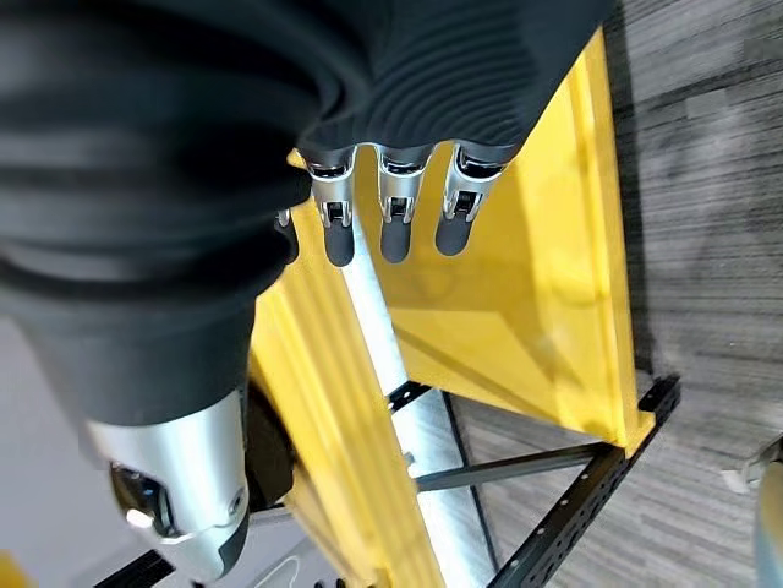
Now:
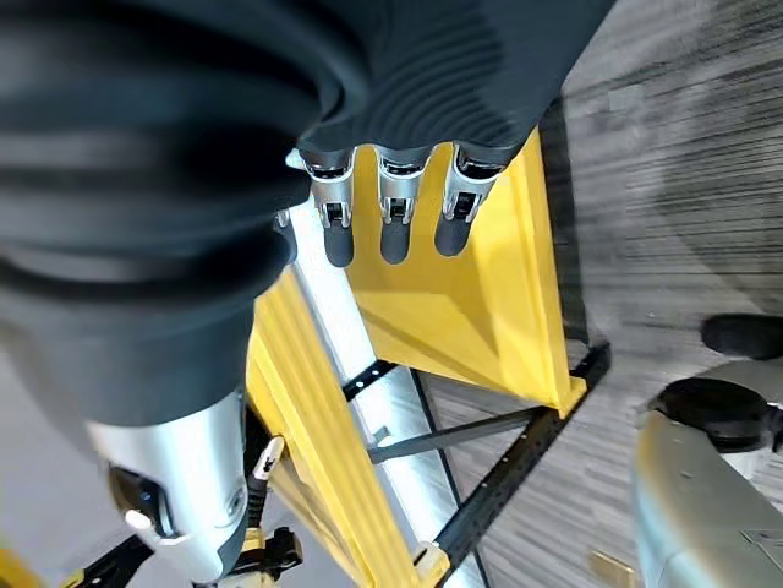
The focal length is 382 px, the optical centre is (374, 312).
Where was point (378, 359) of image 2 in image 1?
[409, 380]
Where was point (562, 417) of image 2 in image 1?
[628, 456]
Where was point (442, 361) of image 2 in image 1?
[482, 385]
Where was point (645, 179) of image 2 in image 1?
[729, 192]
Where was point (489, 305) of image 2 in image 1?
[547, 326]
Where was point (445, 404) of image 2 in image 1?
[481, 434]
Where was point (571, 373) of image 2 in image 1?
[639, 405]
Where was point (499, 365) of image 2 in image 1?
[552, 392]
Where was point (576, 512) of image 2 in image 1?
[628, 564]
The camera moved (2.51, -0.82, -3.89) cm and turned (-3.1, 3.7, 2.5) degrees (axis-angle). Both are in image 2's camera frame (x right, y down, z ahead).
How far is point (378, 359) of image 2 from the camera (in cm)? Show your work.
In image 1: (409, 380)
Lens distortion: small
Corrected for the turn = (409, 380) rotated by (3.1, -3.7, -2.5) degrees = (387, 358)
Disparity in x = 387 - 378 = 9 px, too small to triangulate
Estimated depth ~ 86.7 cm
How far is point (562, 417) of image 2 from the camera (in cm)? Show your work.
In image 1: (628, 456)
Lens distortion: small
Corrected for the turn = (628, 456) rotated by (3.1, -3.7, -2.5) degrees = (595, 418)
Disparity in x = 595 - 562 = 33 px
Pixels from centre = 595 - 374 = 221 px
Depth = (focal length * move right - pixels from centre * move ahead) / disparity = (382 * 2.51 - 221 * (-3.89)) / 33 = (958.82 - (-859.69)) / 33 = 1818.51 / 33 = 55.1 cm
